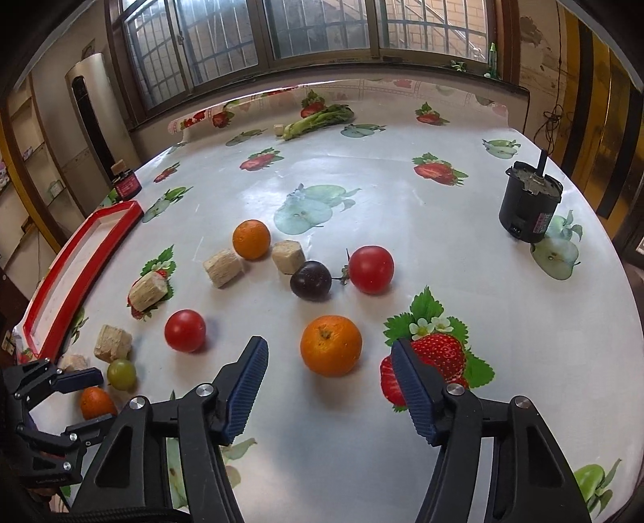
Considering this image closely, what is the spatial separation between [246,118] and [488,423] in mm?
707

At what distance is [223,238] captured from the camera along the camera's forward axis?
9.44 inches

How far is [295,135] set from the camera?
410mm

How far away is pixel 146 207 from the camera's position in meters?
0.340

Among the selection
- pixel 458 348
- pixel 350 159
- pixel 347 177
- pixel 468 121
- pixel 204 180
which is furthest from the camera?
pixel 468 121

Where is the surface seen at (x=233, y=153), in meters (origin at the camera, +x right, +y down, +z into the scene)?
(-0.184, -0.239, 0.411)

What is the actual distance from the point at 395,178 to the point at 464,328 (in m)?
0.200

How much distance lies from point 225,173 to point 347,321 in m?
0.333

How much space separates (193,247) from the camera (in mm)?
239

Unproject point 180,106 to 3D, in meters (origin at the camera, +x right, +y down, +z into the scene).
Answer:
(-1.046, -1.208, 1.204)

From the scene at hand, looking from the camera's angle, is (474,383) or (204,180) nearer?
(474,383)

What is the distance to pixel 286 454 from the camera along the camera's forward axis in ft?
0.374

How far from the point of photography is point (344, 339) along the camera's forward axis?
12.9cm

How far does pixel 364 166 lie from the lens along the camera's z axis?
30.0 centimetres

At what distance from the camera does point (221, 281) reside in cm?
18.9

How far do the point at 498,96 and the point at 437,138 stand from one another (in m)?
0.973

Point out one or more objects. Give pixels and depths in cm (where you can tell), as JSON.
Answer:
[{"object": "small red box", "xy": [127, 184], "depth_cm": 37.6}, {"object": "black motor", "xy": [529, 209], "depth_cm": 16.5}, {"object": "green fruit", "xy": [121, 374]}, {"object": "dark plum", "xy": [311, 280], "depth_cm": 16.8}]

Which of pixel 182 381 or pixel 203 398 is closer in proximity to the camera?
pixel 203 398
